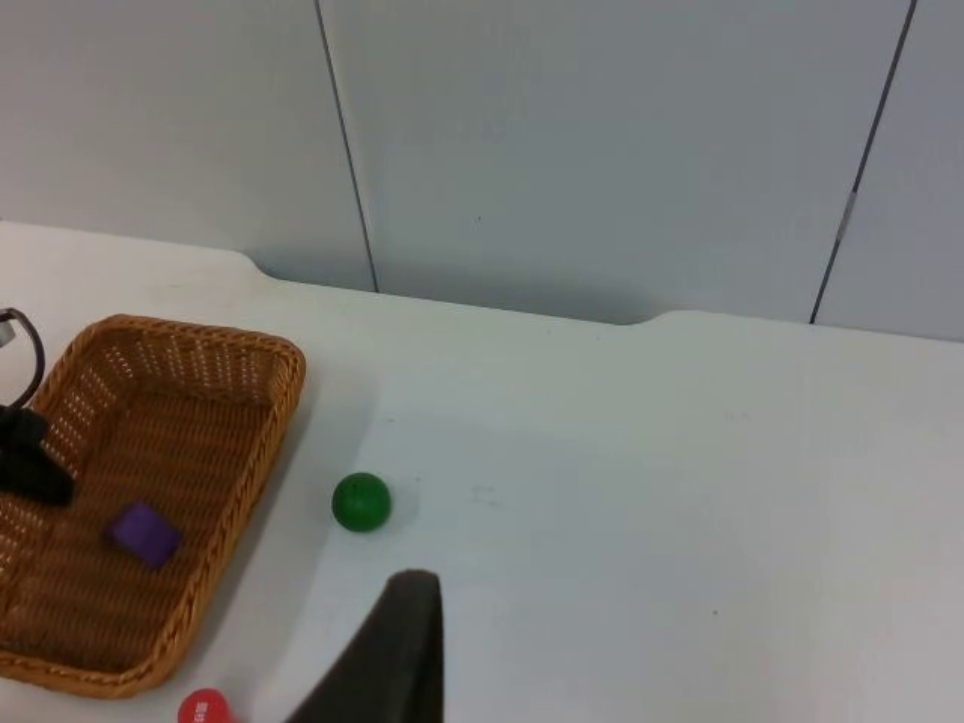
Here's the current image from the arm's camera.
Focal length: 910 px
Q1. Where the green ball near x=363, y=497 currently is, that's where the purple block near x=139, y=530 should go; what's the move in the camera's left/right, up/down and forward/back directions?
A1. 0.157 meters to the right, 0.022 meters up, 0.011 meters forward

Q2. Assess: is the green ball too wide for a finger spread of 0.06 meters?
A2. no

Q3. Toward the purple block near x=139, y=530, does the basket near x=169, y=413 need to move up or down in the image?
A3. down

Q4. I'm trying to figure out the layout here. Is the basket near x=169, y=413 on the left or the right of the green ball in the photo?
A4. left

